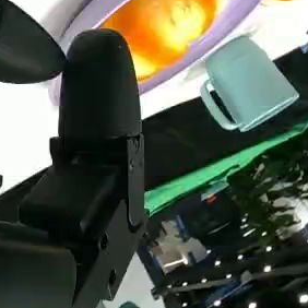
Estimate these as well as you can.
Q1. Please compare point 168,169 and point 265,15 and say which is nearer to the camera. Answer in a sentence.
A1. Between point 168,169 and point 265,15, the one closer to the camera is point 265,15.

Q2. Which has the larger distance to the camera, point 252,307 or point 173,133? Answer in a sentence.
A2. Between point 252,307 and point 173,133, the object deeper in the scene is point 252,307.

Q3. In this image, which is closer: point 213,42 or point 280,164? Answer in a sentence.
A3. Out of point 213,42 and point 280,164, closest to the camera is point 213,42.

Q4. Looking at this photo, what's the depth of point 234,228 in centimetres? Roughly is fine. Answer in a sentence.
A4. The camera is separated from point 234,228 by 406 cm.

